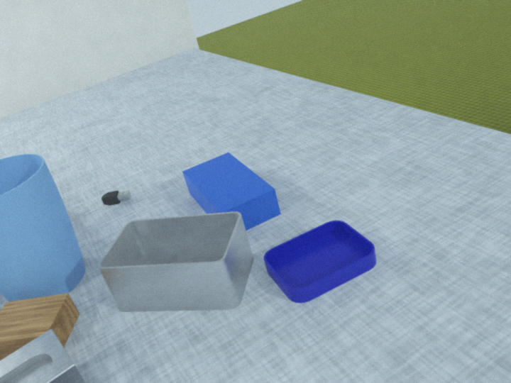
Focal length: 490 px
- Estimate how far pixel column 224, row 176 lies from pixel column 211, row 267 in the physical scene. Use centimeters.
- 15.2 centimeters
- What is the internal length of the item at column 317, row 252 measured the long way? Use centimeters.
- 6.9 centimeters
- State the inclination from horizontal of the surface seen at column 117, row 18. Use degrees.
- 90°
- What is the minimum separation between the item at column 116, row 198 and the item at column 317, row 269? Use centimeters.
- 20.9 centimeters
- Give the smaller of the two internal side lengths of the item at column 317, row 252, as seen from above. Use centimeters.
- 5.3 centimeters
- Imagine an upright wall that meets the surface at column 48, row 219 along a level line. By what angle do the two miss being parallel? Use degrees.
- 3°
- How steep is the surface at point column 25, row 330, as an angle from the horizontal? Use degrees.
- 0°
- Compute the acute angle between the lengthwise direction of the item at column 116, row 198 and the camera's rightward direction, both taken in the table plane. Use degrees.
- 2°
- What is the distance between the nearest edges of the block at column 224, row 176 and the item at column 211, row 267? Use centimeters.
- 2.3 centimeters
